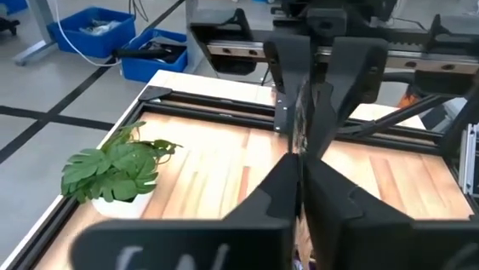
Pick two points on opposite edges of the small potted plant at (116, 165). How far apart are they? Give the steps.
Physical size ≈ 10.3 cm
Opposite edges: (85, 149), (155, 186)
Size in pixels = √((155 − 85)² + (186 − 149)²) = 79 px
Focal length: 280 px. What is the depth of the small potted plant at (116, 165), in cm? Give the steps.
Depth = focal length × physical size / size in pixels = 280 × 10.3 / 79 = 36.5 cm
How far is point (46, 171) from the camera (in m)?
1.43
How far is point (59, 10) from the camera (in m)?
2.59
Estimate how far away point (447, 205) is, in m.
0.56
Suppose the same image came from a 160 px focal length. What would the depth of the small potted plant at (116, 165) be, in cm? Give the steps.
Depth = focal length × physical size / size in pixels = 160 × 10.3 / 79 = 20.9 cm
